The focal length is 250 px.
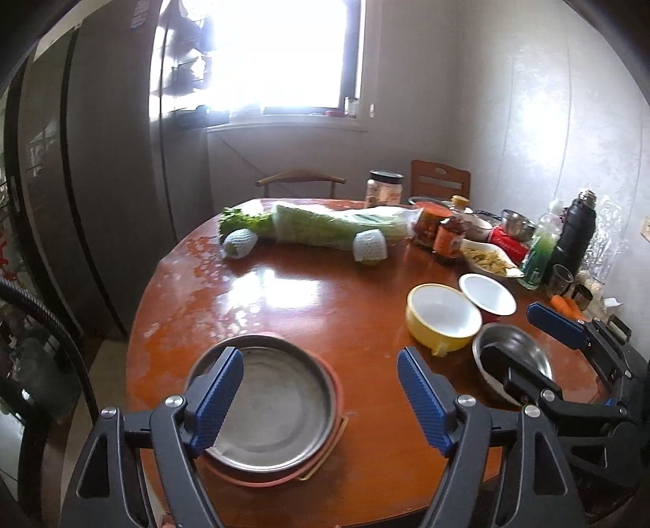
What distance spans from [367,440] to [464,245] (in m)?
0.531

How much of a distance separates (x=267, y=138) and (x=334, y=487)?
4.825ft

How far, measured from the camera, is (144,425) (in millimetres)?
61

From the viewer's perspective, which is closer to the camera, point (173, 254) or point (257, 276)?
point (257, 276)

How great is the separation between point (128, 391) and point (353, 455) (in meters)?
0.266

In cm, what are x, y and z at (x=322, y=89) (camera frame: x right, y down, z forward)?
(-0.1, -115.7, 115.2)

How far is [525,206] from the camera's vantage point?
2.825 ft

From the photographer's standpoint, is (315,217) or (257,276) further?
(315,217)

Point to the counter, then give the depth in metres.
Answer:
[308,293], 0.398 metres

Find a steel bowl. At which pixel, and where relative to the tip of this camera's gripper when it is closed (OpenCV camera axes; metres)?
[521, 343], offset (0.298, 0.055, 0.149)

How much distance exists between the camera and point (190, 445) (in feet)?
0.198

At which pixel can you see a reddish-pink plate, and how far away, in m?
(333, 414), 0.200 m

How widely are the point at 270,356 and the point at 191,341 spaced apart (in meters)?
0.130

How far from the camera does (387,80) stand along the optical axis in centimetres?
105.2

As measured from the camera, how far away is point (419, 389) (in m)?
0.091

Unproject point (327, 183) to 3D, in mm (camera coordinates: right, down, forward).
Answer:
(27, -580, 1362)

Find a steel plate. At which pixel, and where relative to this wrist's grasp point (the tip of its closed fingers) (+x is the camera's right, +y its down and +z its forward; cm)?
(267, 406), offset (-5.2, 8.2, 8.2)

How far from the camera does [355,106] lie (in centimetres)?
117.4

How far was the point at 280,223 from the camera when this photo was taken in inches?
18.72

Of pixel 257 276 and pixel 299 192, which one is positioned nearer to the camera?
pixel 257 276

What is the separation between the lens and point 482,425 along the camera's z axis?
2.36 inches
